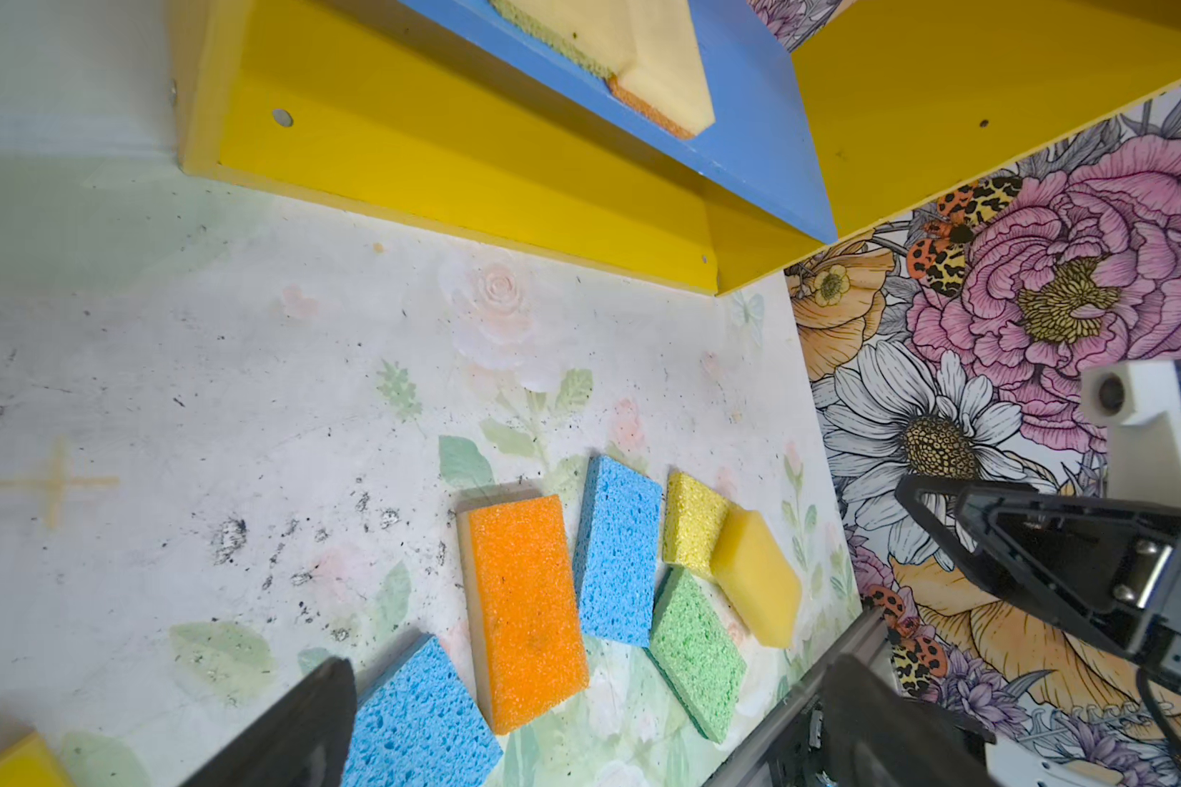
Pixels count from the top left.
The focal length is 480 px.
Give me the longest visible dimension of the green sponge at [692, 647].
A) 227 millimetres
B) 66 millimetres
C) 35 millimetres
D) 122 millimetres
-> D
Tell me if the orange rectangular sponge at [516, 561] would slide into a 30 millimetres opening without touching the sides.
A) Yes
B) No
-> B
If I'm looking through this camera, how far away is the blue sponge at [620, 507]?
A) 594 millimetres
B) 373 millimetres
C) 234 millimetres
-> B
Please compute the straight-line distance between the pale tan sponge at [659, 84] and the blue sponge at [620, 507].
A) 148 millimetres
B) 84 millimetres
C) 48 millimetres
D) 259 millimetres
-> D
